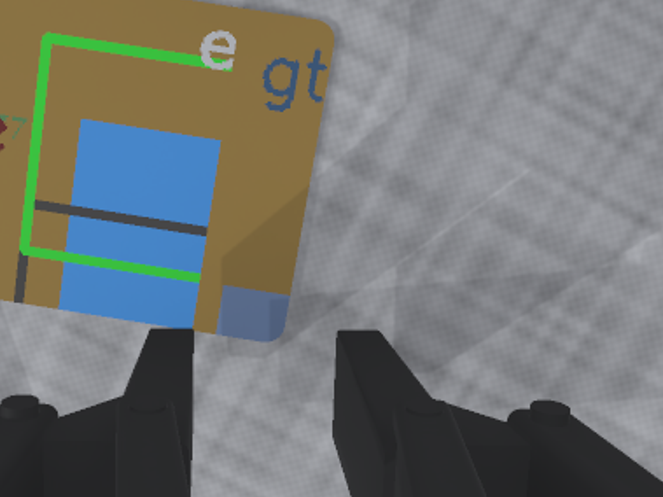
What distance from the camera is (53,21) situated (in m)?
0.143

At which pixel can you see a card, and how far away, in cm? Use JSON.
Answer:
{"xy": [51, 140], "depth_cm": 14.8}

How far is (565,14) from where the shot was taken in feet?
0.490

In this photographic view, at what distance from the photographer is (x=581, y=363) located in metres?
0.164

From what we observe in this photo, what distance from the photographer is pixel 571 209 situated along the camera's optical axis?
0.157 m

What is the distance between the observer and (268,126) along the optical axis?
5.89 inches

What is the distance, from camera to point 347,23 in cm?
14.7

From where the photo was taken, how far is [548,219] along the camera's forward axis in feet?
0.517

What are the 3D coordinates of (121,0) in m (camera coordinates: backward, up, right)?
(-0.143, 0.039, -0.033)

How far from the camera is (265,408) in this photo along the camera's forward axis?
16.3cm
